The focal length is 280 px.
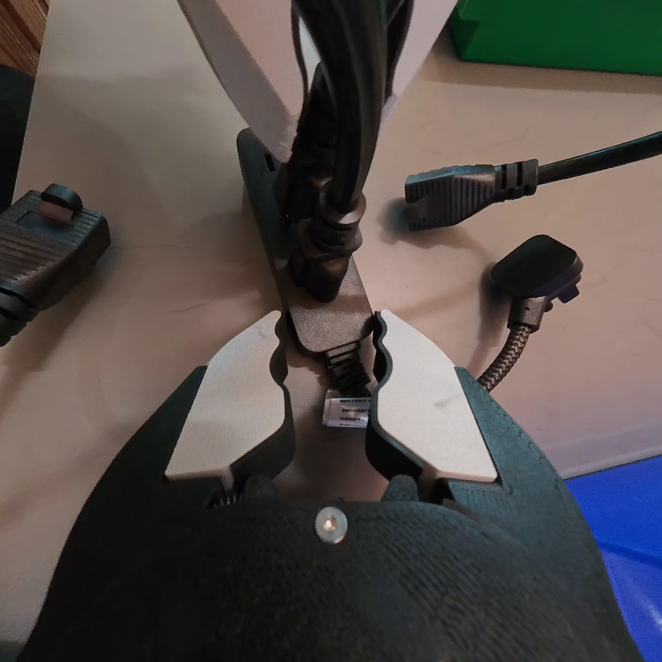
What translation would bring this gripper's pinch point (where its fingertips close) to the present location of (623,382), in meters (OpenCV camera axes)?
(0.185, 0.040, 0.032)

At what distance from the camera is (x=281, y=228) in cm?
13.4

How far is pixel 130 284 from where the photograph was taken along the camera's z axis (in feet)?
0.46

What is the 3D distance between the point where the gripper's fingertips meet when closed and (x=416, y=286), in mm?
60

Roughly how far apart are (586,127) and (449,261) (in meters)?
0.18

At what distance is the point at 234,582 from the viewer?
43 millimetres

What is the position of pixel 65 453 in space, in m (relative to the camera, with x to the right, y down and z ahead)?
(-0.116, 0.053, 0.121)

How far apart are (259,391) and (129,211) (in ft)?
0.45

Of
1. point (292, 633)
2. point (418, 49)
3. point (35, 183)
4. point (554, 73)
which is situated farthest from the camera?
point (554, 73)

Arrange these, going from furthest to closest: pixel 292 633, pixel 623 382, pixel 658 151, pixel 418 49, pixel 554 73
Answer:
pixel 554 73
pixel 623 382
pixel 658 151
pixel 418 49
pixel 292 633

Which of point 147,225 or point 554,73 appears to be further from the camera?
point 554,73

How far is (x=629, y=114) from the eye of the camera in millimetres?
234

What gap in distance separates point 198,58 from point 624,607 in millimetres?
327

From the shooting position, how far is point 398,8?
6.2 cm

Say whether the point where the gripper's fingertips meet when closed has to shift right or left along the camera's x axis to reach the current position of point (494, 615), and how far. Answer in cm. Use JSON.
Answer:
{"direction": "right", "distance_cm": 2.3}

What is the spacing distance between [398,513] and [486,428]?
0.04 metres

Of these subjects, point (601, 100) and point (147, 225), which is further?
point (601, 100)

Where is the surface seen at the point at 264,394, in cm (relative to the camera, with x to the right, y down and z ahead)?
(-2.0, 1.9, 8.1)

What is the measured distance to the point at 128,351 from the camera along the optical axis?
0.440 ft

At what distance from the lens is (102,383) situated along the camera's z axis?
12.9 centimetres

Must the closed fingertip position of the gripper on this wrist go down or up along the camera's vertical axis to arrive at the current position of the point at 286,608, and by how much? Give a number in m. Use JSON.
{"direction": "down", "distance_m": 0.049}

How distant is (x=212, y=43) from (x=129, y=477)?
0.09 meters

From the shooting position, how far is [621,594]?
0.289 ft

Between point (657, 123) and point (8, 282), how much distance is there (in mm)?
447

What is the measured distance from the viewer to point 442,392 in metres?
0.08

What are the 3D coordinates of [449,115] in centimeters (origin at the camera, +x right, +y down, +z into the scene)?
(8.6, -15.6, 20.1)
